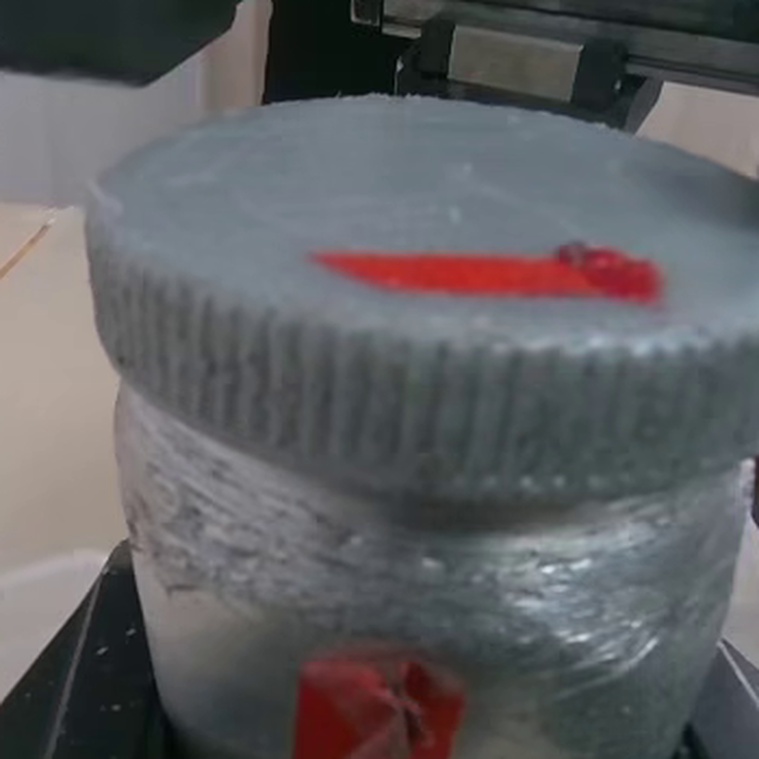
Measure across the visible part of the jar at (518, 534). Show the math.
Physical span: about 4.3 cm
Edge pixels: (135, 573), (750, 511)
Span in the image = sqrt((750 - 135)^2 + (573 - 511)^2) = 618 px
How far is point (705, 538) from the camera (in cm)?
5.5
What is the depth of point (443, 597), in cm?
5.2
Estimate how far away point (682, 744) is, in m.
0.064
